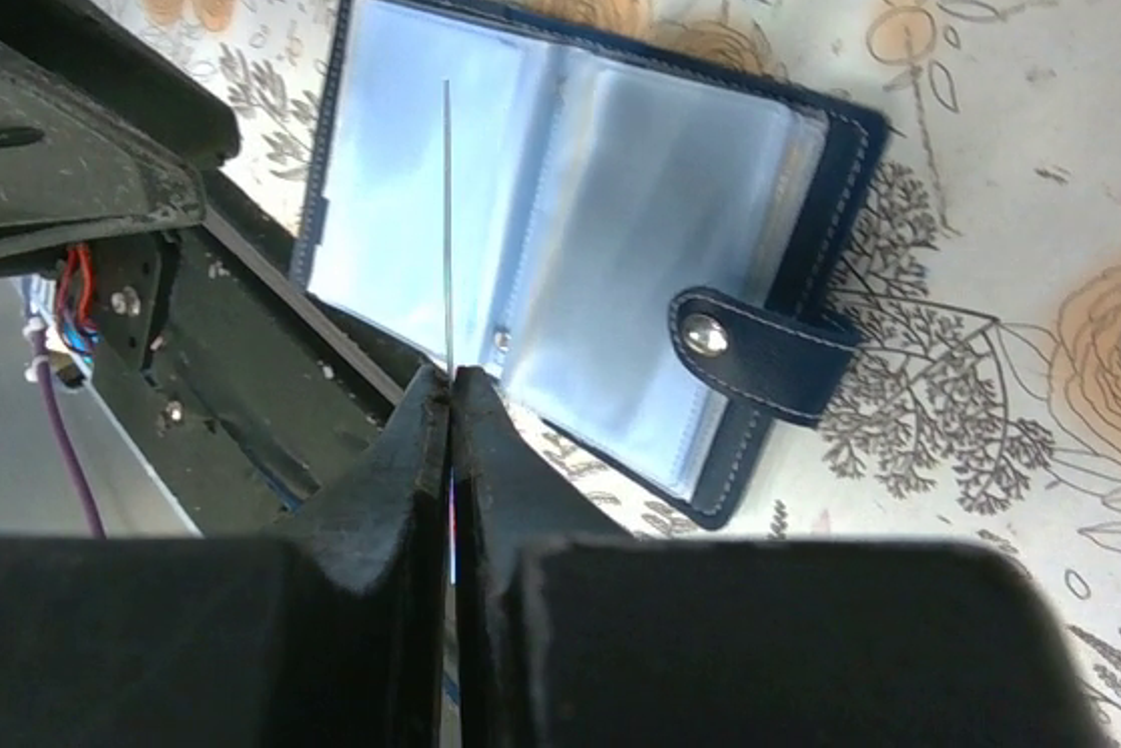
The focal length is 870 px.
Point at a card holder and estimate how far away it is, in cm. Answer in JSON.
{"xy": [658, 175], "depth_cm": 20.2}
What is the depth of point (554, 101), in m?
0.222
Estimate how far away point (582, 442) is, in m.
0.228
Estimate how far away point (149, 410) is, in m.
0.402
